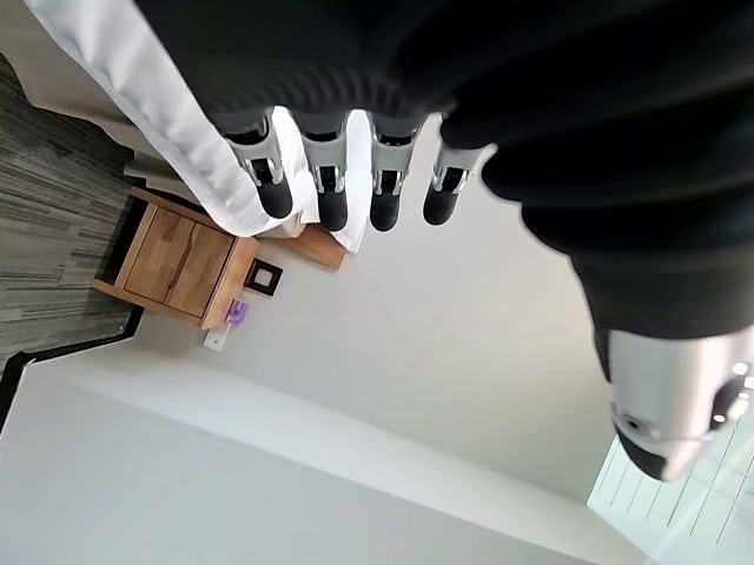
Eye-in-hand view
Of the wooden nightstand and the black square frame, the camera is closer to the wooden nightstand.
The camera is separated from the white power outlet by 145.8 centimetres.
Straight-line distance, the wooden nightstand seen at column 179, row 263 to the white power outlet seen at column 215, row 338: 40.1 centimetres.
